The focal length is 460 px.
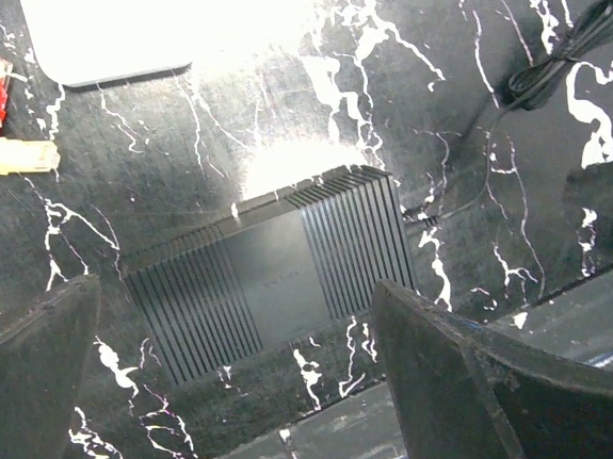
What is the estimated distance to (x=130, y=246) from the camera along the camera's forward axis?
0.739 ft

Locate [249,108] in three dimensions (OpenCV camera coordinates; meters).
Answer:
(-0.029, -0.061, 0.230)

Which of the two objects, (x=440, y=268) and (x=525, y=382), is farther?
(x=440, y=268)

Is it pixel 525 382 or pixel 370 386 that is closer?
pixel 525 382

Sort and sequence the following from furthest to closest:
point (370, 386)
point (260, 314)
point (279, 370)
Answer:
point (370, 386) > point (279, 370) > point (260, 314)

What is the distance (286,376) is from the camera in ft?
0.90

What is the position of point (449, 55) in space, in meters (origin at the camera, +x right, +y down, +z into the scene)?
(0.075, -0.093, 0.259)

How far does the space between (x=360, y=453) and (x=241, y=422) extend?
8.8 cm

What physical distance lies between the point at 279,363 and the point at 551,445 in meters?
0.21

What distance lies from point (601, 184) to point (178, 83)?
0.615 ft

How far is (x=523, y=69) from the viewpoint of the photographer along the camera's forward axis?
0.900 feet

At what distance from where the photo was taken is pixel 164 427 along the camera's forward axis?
25.5 cm

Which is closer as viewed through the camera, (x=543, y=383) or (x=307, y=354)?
(x=543, y=383)

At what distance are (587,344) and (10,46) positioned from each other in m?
0.40

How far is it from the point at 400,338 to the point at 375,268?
116 millimetres

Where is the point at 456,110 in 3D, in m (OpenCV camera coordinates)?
(0.082, -0.066, 0.268)

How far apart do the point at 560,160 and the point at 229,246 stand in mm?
210

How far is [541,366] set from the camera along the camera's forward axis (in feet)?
0.27

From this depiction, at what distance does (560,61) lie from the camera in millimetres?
276

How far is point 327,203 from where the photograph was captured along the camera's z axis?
23.0 centimetres

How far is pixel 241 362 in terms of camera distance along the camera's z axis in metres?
0.26

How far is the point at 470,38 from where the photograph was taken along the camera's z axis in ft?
0.85

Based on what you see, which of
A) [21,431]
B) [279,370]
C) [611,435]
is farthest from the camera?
[279,370]
